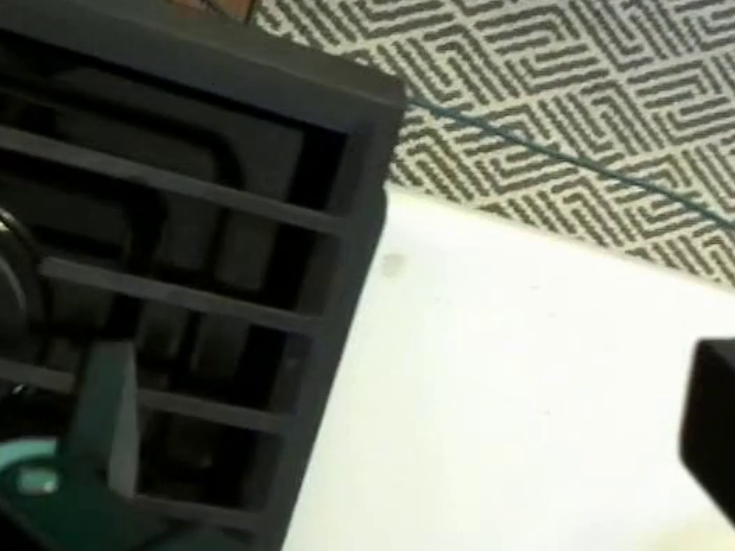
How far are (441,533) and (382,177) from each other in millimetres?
207

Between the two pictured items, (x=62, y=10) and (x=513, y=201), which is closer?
(x=62, y=10)

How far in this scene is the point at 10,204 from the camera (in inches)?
18.81

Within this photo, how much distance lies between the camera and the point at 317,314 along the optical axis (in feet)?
1.695

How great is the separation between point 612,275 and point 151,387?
27.3cm

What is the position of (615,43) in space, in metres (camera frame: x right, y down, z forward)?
(0.408, -0.389, 1.789)

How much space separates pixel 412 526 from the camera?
579 millimetres

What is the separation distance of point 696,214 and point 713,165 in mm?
92

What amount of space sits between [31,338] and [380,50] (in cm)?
118.4

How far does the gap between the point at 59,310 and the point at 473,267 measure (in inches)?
9.01

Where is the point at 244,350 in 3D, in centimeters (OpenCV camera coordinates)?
(-6.5, 3.9, 53.2)

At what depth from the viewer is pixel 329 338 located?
0.522 metres

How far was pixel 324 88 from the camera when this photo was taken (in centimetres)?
49.6

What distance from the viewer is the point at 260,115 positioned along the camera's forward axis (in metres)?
0.504

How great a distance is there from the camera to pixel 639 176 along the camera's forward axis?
186.5 centimetres

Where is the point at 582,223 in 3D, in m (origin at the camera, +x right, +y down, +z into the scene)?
(0.362, -0.090, 1.836)

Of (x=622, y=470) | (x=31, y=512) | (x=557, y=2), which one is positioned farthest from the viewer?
(x=557, y=2)

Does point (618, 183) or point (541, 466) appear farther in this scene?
point (618, 183)

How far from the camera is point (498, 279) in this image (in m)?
0.589

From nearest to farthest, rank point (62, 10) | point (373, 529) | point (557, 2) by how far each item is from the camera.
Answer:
point (62, 10), point (373, 529), point (557, 2)

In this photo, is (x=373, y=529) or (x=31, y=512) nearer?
(x=31, y=512)

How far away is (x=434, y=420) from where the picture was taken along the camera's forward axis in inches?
22.78

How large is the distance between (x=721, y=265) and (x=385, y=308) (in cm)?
155.0
